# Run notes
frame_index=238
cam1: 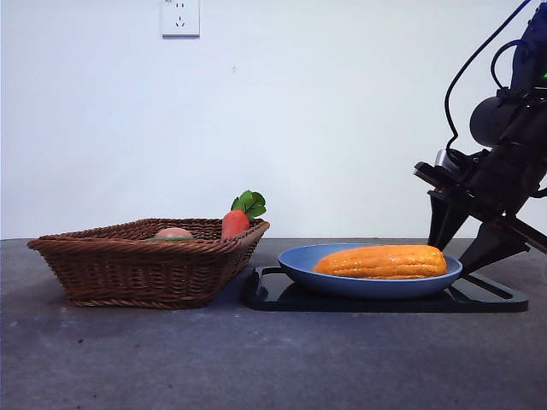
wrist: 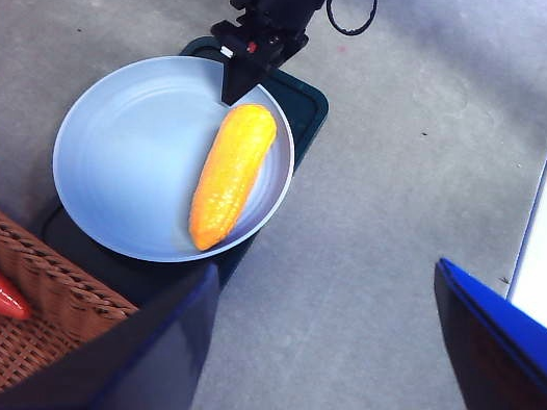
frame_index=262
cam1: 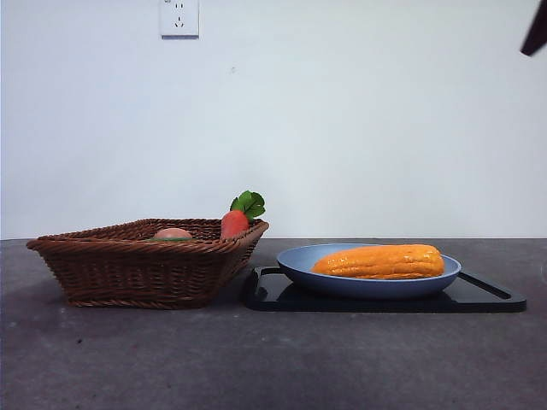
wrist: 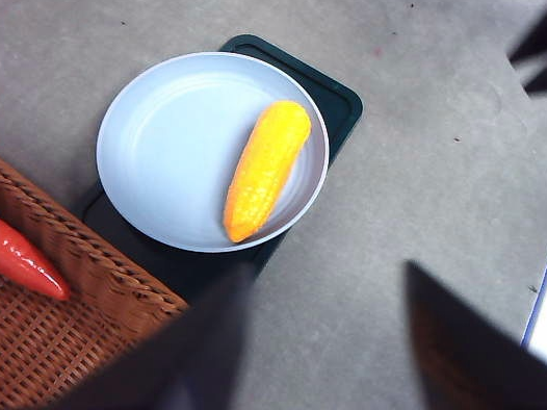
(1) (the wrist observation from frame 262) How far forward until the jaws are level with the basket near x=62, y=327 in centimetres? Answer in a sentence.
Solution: That'd be 19.0 cm.
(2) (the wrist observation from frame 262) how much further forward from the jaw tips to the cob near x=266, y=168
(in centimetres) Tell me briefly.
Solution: The cob near x=266, y=168: 29.0 cm.
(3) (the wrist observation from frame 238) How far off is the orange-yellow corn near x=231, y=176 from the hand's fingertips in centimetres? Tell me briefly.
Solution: About 30.6 cm straight-line.
